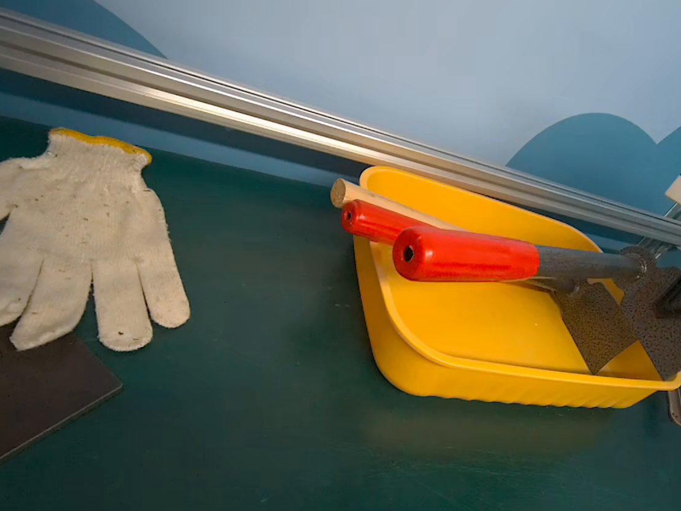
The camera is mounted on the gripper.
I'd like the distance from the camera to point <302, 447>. Approximately 0.274 metres.
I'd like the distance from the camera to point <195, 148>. Approximately 0.462 metres.
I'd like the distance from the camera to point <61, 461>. Approximately 0.238 metres.
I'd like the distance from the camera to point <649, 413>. Approximately 0.402 metres.
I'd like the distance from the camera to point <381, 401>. Approximately 0.316 metres.
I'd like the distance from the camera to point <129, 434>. Approximately 0.255 metres.
